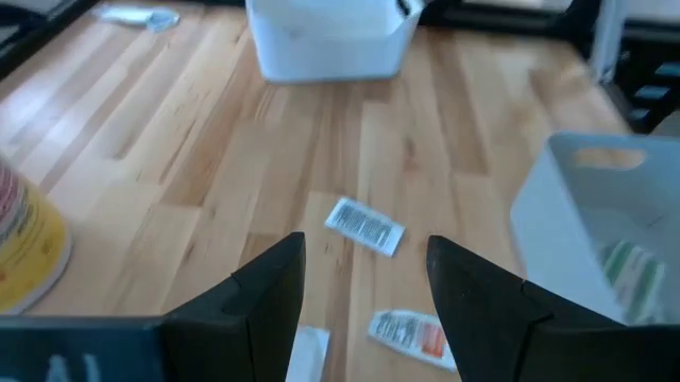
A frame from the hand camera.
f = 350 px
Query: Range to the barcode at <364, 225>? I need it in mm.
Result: 295mm
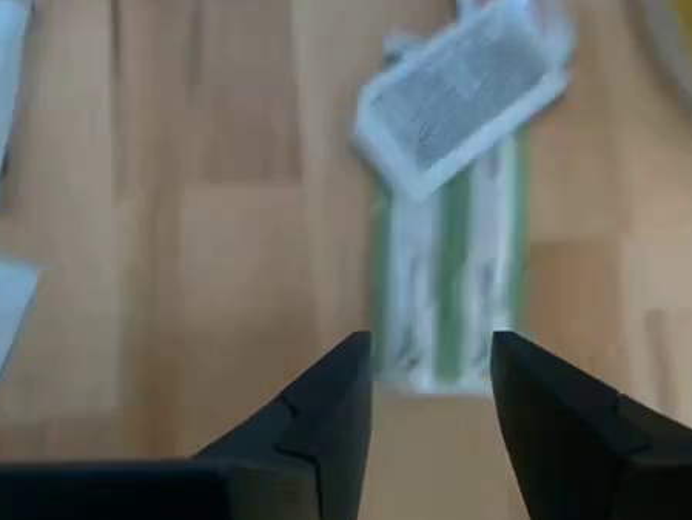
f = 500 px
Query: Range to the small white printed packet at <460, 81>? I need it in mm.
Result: 135mm
